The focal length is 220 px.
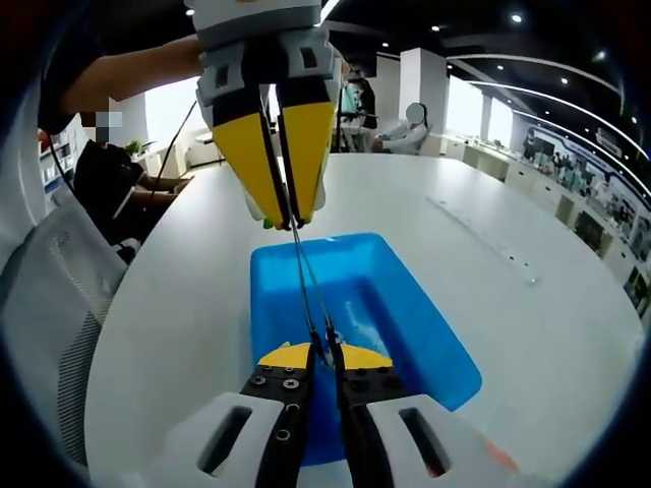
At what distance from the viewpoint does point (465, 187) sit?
0.529m

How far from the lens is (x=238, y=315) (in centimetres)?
18.6

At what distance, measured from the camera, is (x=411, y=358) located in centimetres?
14.7

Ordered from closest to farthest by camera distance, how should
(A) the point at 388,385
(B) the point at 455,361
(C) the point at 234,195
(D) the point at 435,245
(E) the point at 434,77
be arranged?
(A) the point at 388,385 < (B) the point at 455,361 < (D) the point at 435,245 < (C) the point at 234,195 < (E) the point at 434,77

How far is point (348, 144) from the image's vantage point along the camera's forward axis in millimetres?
2149

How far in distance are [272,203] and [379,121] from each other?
2690 mm

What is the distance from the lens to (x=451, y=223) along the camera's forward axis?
341 mm

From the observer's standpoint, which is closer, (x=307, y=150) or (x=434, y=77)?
(x=307, y=150)

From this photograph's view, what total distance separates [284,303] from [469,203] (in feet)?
1.536

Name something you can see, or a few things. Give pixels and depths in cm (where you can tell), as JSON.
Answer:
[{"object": "tweezers", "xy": [303, 289]}, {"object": "container", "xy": [407, 324], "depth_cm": 15.9}]

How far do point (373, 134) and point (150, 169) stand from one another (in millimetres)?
3137

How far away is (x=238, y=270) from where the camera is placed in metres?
0.238

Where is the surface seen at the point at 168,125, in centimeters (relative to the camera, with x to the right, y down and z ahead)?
(-315.1, -243.3, 286.3)

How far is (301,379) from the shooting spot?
0.230ft

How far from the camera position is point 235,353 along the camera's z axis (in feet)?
0.503

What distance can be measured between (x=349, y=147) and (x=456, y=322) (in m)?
2.334

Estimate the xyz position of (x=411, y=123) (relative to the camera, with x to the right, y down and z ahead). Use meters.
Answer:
(0.899, -1.335, 1.900)

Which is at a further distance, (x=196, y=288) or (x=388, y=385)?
(x=196, y=288)
